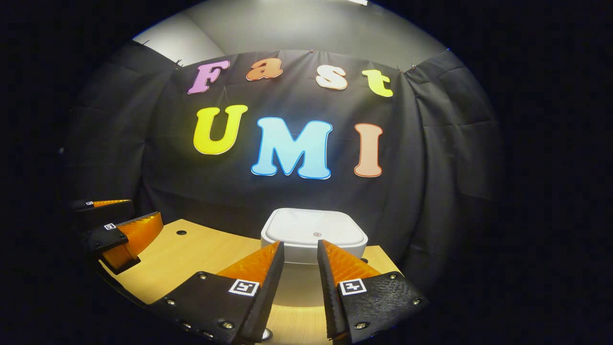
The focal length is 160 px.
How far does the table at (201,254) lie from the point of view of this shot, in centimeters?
Looks like 39.7 cm.

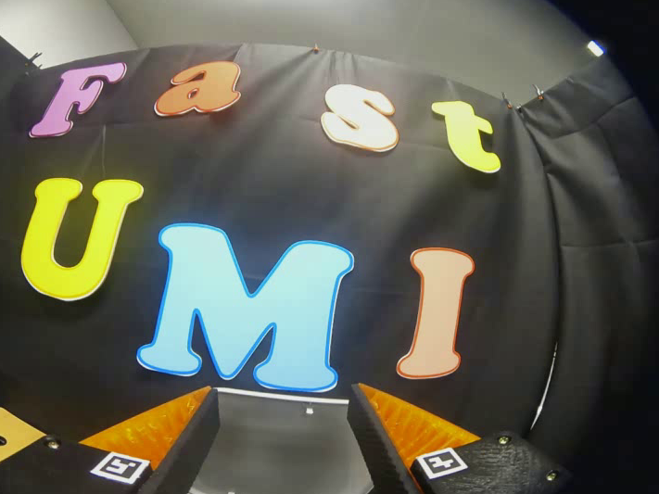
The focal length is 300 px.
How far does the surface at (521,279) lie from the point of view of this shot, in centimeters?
Looks like 61.0 cm.

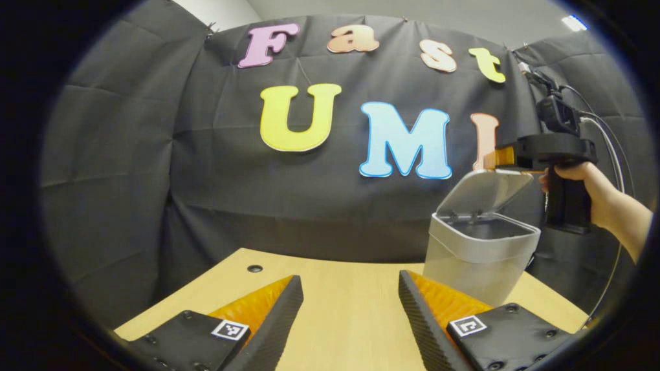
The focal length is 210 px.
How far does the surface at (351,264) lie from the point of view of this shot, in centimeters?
Looks like 75.3 cm.

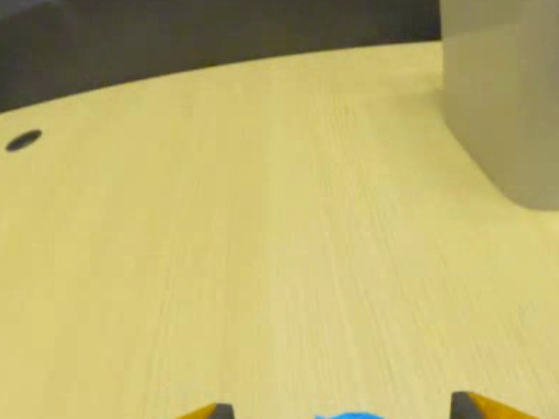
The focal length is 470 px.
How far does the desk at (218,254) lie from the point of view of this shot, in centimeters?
Looks like 32.8 cm.

